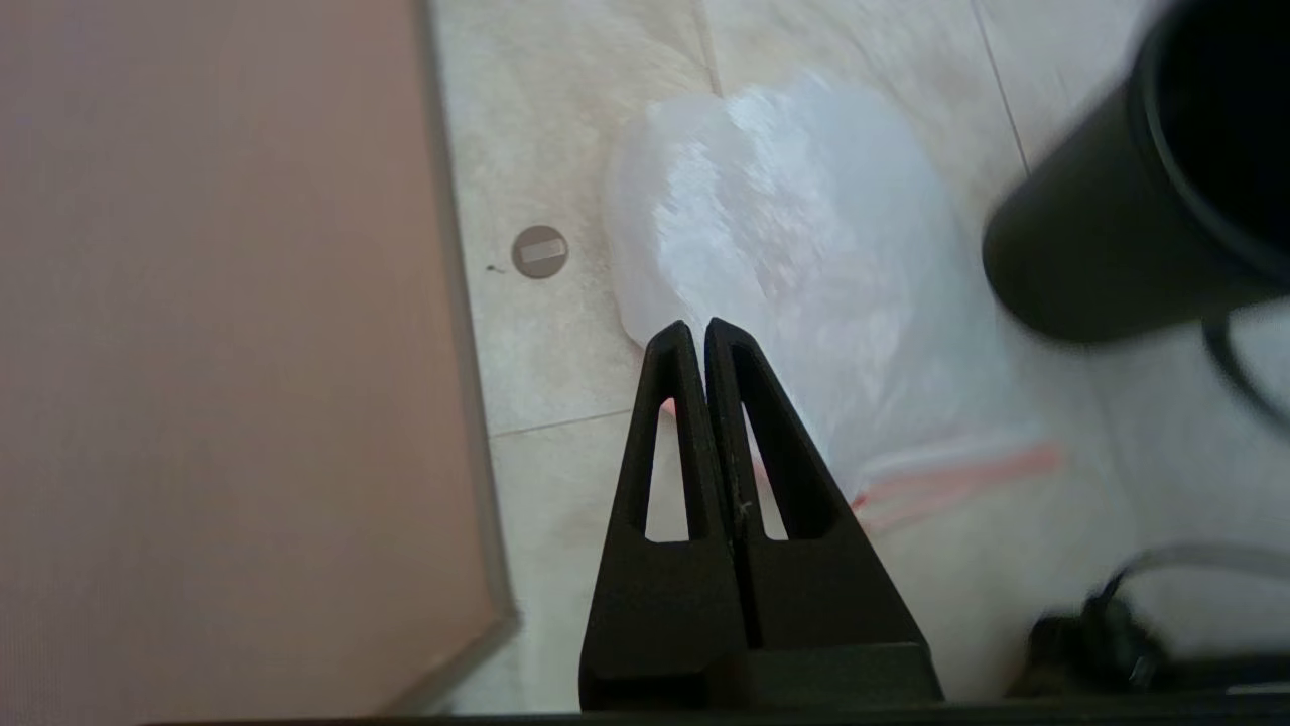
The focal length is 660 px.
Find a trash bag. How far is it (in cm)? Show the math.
Location: (786, 230)
Edges: (726, 97), (881, 499)
Size in the image = √((881 − 726)² + (499 − 97)²) = 431 px
Physical size ≈ 38.2 cm
Depth = focal length × physical size / size in the image = 660 × 38.2 / 431 = 58.5 cm
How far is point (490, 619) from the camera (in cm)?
56.9
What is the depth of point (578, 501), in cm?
64.5
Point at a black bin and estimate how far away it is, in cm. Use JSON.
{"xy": [1135, 238], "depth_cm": 44.0}
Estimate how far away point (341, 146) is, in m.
0.471
